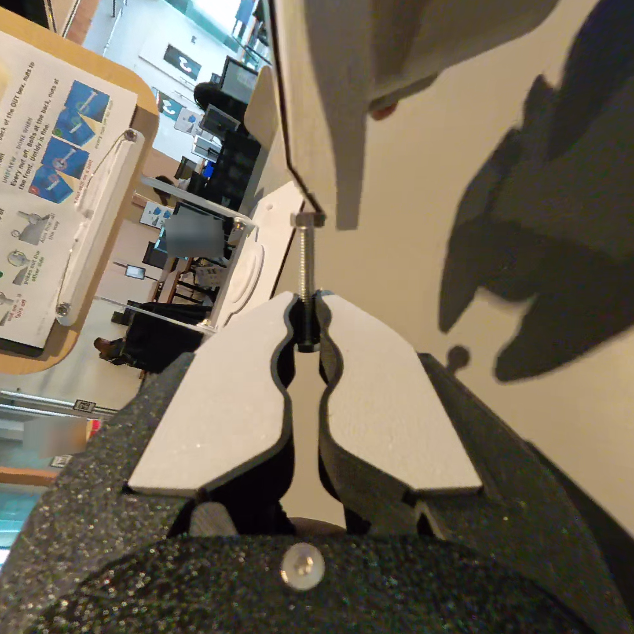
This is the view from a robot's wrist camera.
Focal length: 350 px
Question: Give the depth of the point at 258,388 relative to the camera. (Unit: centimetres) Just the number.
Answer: 8.4

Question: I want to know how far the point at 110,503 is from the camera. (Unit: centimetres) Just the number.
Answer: 5.9

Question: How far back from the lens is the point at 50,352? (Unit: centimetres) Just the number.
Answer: 35.0

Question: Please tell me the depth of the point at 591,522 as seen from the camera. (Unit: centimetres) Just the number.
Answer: 9.8

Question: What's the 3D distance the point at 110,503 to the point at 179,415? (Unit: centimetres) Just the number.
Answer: 2.1

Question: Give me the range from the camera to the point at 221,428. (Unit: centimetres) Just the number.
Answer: 7.4

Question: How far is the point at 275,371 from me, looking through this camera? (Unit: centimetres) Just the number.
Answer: 9.0

